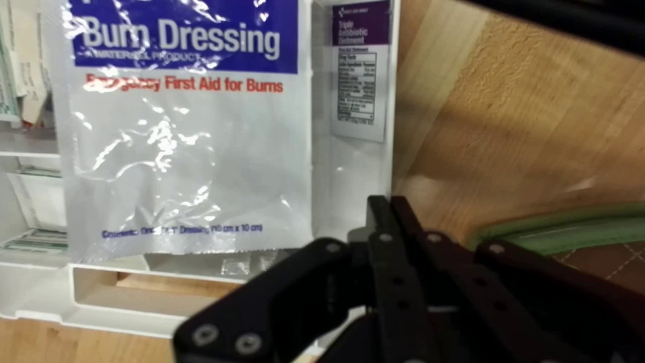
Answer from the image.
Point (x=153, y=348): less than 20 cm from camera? no
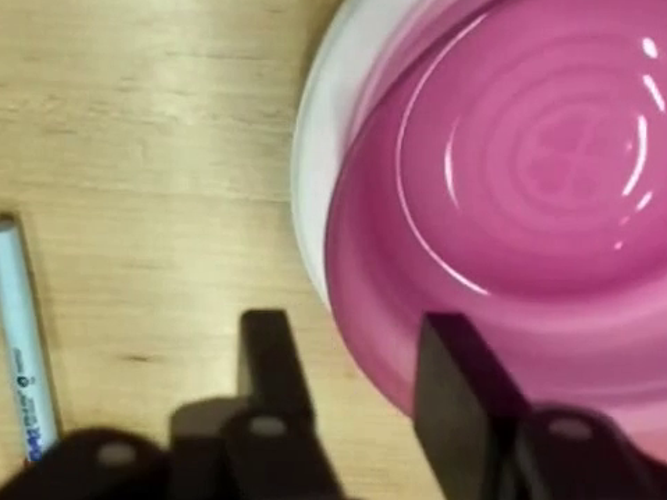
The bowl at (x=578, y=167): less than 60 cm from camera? yes
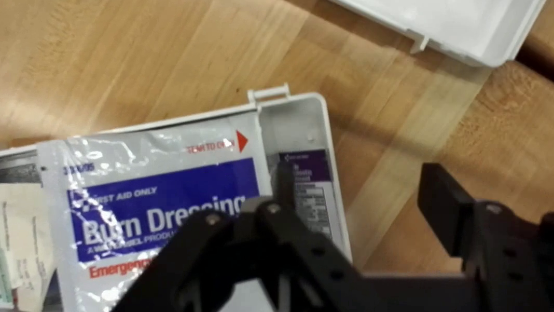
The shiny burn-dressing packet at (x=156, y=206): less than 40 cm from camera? yes
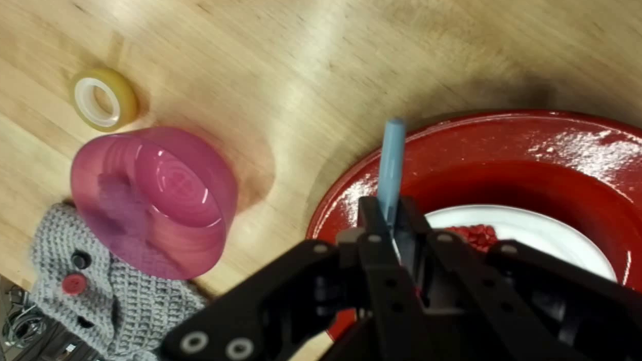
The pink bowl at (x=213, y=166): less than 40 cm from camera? yes
